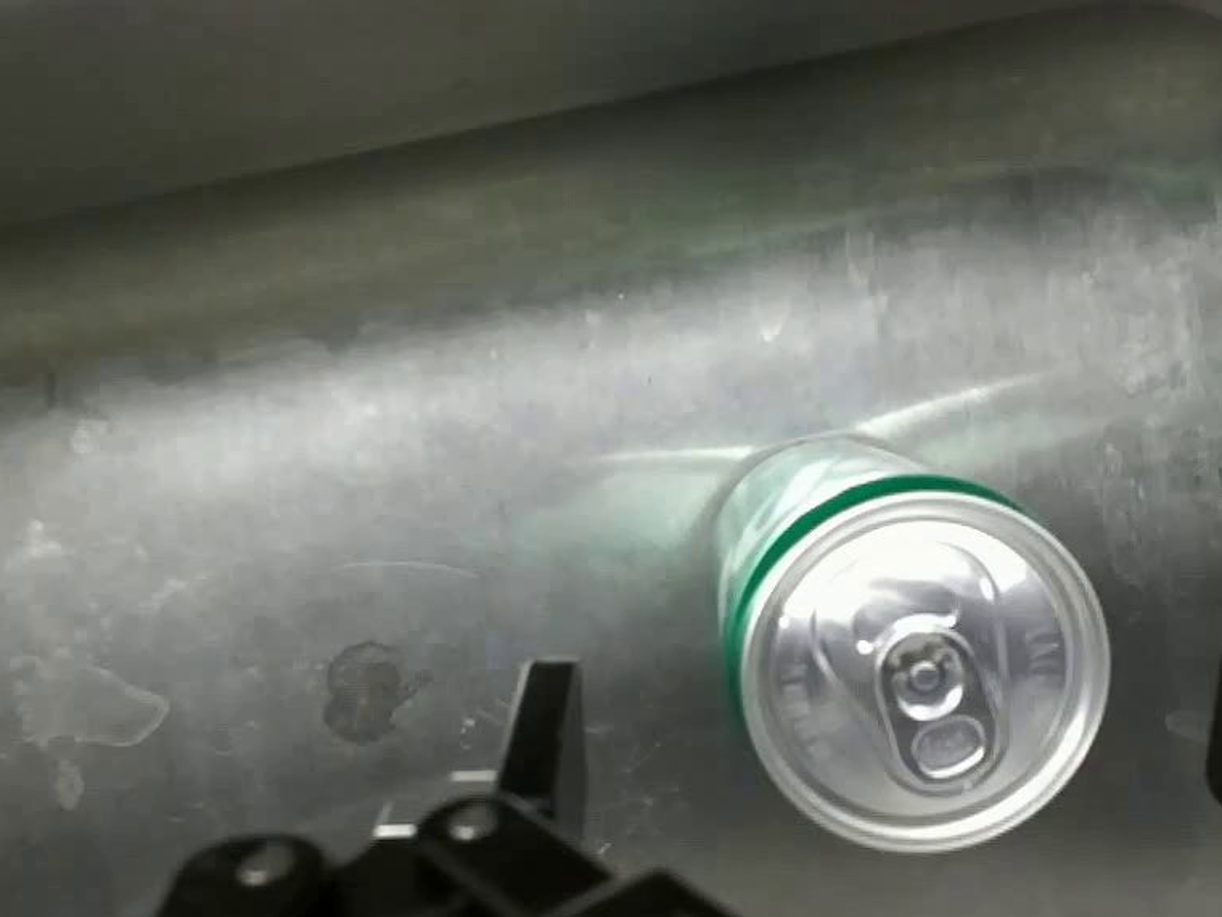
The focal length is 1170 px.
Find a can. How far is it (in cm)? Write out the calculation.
Pixel: (904, 600)
Edges: (724, 651), (1106, 633)
Size in the image = sqrt((1106 - 724)**2 + (651 - 633)**2) = 382 px
Real size ~ 5.5 cm
Depth = focal length * real size / size in the image = 1170 * 5.5 / 382 = 16.8 cm
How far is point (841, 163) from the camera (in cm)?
25.7
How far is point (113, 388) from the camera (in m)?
0.264
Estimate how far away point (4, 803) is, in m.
0.278
